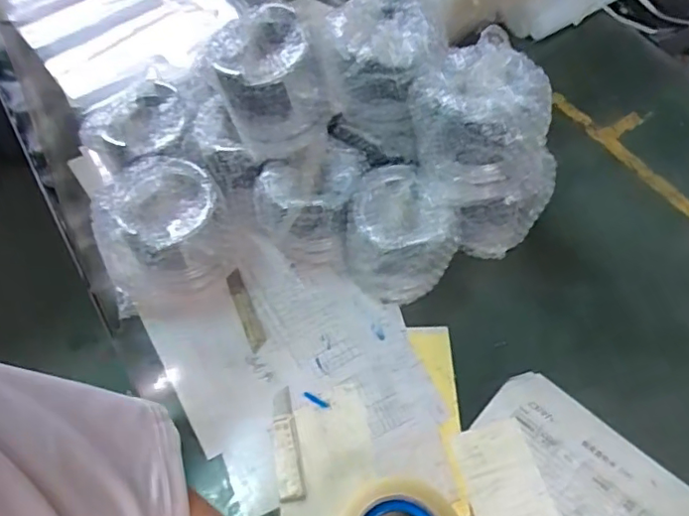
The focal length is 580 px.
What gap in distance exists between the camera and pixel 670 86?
77.7cm

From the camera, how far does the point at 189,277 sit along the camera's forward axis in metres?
0.624

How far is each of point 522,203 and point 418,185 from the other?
107 millimetres

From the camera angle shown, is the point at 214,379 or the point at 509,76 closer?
the point at 509,76

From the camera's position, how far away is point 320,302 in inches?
25.22

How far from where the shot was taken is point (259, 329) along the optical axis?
0.621 m

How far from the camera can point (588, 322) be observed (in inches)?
24.14

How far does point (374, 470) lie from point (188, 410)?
0.628 feet

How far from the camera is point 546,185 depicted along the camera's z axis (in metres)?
0.586

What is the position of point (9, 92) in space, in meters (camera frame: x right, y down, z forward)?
(-0.471, -0.233, 0.812)

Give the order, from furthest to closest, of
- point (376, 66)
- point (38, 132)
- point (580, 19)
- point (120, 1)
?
point (120, 1) > point (580, 19) > point (38, 132) > point (376, 66)

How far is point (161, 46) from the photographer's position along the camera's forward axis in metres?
0.857

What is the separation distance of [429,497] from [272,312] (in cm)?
25.8

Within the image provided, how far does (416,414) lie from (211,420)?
201mm

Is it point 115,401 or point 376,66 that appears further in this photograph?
point 376,66

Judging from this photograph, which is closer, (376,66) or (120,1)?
(376,66)

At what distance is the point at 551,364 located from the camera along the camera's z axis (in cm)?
59.2

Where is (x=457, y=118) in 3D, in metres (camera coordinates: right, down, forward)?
(0.097, -0.120, 0.494)

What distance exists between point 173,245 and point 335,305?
0.607 feet

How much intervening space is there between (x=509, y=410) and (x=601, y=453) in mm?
90

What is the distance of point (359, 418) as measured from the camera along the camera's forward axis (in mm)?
567

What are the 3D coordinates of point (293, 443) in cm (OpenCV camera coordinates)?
(-4.9, 17.8, 55.4)

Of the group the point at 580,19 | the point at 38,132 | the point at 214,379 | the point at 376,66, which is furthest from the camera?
the point at 580,19
